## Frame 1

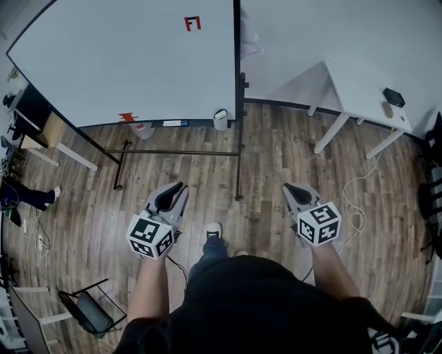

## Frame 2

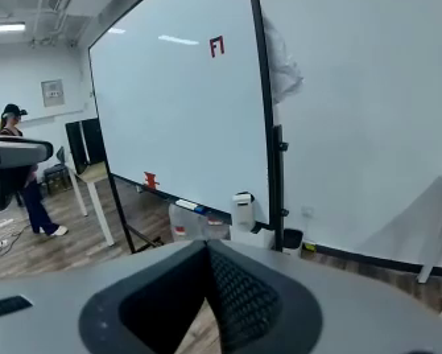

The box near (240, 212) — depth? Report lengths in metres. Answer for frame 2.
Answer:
0.61 meters
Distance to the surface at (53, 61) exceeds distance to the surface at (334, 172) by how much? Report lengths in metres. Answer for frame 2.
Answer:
1.74 meters
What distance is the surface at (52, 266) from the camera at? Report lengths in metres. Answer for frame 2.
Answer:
1.48 meters
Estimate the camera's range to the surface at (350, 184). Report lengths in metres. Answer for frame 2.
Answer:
1.24 meters
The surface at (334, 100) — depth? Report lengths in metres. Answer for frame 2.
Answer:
1.12 meters
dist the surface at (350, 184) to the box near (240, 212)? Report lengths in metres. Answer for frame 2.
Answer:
1.02 meters
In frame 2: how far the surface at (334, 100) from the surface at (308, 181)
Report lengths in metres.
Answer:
0.59 meters
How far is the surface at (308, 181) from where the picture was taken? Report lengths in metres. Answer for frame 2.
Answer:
1.41 meters
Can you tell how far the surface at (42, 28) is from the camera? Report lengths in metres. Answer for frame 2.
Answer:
2.27 meters
